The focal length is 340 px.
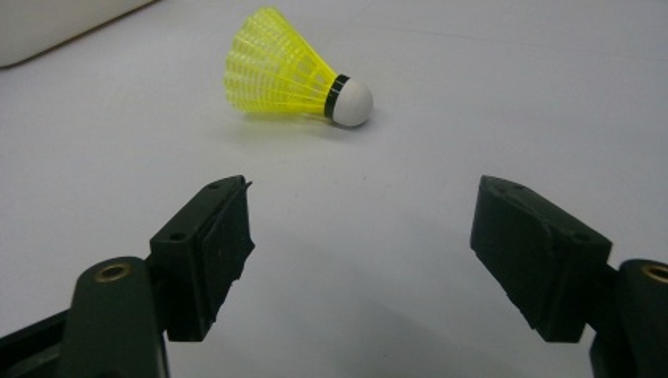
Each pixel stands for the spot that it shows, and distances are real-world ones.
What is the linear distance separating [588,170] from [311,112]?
14.5 centimetres

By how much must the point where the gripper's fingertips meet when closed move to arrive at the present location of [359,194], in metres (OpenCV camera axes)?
(0.004, -0.004, 0.056)

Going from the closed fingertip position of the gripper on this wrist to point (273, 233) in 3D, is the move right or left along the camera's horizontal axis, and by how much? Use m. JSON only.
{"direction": "left", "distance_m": 0.036}

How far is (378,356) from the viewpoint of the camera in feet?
0.38

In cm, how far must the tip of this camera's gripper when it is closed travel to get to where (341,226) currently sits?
4.6

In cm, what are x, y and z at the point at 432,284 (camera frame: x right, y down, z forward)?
(3.8, 3.7, 13.3)

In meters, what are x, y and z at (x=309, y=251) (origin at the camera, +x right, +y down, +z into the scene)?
(-0.010, 0.027, 0.149)

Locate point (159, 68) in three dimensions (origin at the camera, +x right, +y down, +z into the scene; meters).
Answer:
(-0.146, -0.101, 0.287)

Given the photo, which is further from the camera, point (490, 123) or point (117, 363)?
point (490, 123)

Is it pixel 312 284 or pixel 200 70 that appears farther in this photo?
pixel 200 70

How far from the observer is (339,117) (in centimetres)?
19.4

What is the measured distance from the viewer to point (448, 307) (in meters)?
0.13

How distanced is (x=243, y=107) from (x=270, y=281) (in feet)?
0.36

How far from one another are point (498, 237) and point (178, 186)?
0.16 meters

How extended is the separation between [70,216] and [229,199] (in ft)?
0.49

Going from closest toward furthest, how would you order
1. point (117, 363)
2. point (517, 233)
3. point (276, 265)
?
point (117, 363)
point (517, 233)
point (276, 265)

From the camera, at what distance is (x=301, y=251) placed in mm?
149

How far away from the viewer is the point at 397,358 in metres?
0.12

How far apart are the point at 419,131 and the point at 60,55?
0.35m

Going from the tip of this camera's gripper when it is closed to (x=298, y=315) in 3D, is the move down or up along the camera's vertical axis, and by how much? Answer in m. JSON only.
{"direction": "down", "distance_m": 0.042}

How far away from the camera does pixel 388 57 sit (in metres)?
0.26

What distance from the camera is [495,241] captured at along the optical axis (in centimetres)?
8.9

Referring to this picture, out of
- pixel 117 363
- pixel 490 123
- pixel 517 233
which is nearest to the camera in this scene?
pixel 117 363

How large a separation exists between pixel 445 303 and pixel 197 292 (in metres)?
0.09

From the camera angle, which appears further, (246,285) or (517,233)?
(246,285)

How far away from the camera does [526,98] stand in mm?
206

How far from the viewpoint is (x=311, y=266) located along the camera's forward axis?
14.4 centimetres
